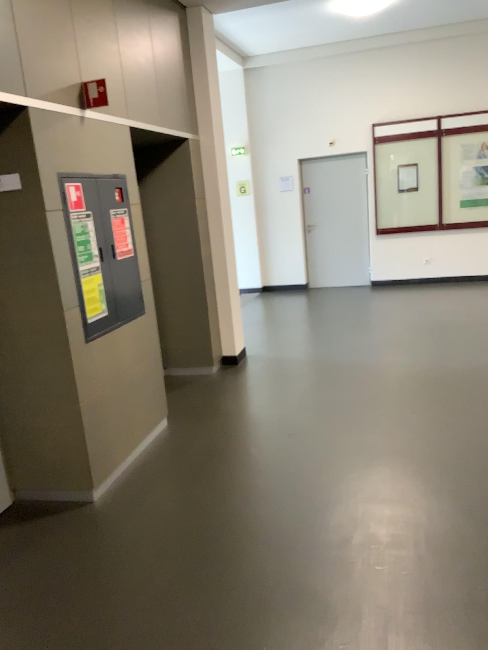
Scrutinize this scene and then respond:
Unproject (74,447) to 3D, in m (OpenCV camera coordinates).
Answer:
(-0.92, 0.70, 2.97)

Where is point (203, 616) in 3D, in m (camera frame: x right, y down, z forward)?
(-0.15, 1.17, 2.13)

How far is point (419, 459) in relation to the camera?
10.3ft

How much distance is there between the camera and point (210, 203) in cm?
490

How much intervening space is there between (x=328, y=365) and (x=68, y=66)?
319cm

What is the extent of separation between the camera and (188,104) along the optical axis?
15.0ft

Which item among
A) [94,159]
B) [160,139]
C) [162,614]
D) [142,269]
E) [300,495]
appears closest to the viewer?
[162,614]

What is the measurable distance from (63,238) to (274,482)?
174cm

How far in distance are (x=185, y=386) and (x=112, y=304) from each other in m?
1.64

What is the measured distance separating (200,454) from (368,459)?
104cm

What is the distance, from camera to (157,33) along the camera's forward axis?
3.99 metres

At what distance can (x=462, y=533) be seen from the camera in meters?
2.47

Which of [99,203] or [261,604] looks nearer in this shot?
[261,604]

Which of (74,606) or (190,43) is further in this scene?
(190,43)

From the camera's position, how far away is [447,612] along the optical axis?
80.7 inches

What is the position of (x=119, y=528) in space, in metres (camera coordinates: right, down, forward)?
(-0.62, 1.06, 2.76)

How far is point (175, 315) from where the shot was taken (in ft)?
16.3

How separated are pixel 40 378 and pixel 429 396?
2.73 metres

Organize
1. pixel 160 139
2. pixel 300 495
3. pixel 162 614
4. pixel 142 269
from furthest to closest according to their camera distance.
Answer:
pixel 160 139 > pixel 142 269 > pixel 300 495 > pixel 162 614

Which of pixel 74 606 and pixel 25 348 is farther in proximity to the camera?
pixel 25 348

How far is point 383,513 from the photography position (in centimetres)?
267

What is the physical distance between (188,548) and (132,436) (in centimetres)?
109

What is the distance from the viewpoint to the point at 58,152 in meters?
2.78
